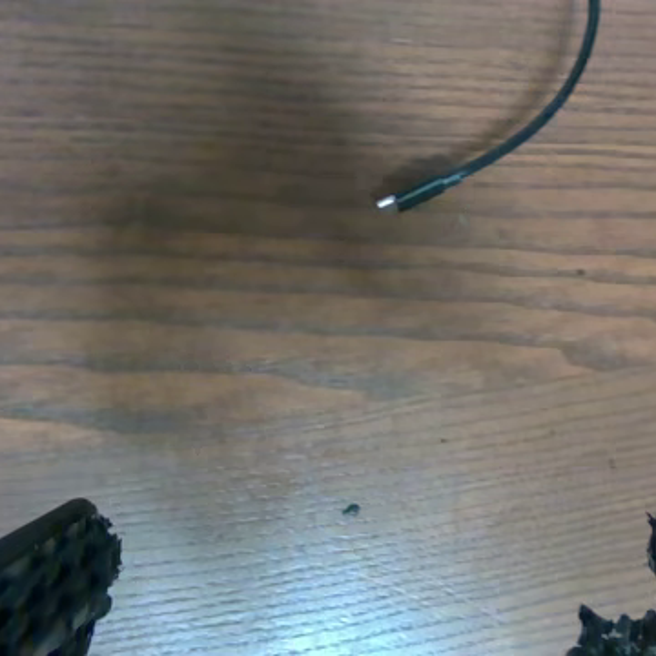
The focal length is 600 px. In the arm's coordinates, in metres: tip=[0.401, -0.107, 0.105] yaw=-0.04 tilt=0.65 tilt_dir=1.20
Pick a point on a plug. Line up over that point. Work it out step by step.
Plug: at (387, 203)
Where the gripper would land: (302, 473)
Error right in the picture ≈ 0.027 m
Error up in the picture ≈ 0.097 m
Picture right, in the arm's axes = (cos(yaw), sin(yaw)) = (cos(-0.04), sin(-0.04)) = (0.999, -0.040)
Picture up, in the arm's axes = (-sin(yaw), cos(yaw)) = (0.040, 0.999)
Move = error right · picture right + error up · picture up = 0.027 · (0.999, -0.040) + 0.097 · (0.040, 0.999) = (0.031, 0.096) m
Target = tip + move = (0.401, -0.107) + (0.031, 0.096) = (0.432, -0.011) m
Distance to move = √(0.031² + 0.096²) = 0.101 m
Already lined up (within 0.02 m)? 0.101 ≥ 0.02, so no
